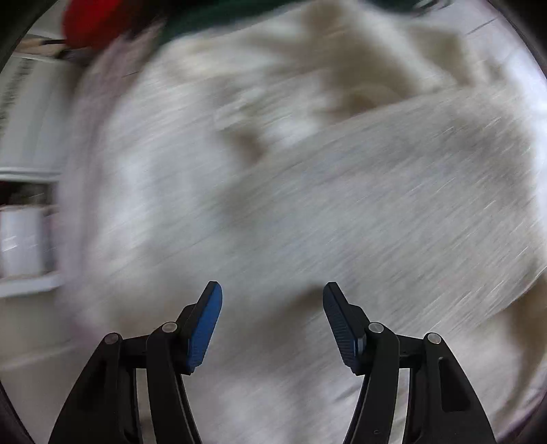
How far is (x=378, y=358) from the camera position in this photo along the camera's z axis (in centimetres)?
5.2

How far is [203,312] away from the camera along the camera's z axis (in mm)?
85

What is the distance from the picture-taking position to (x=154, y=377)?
0.044 m
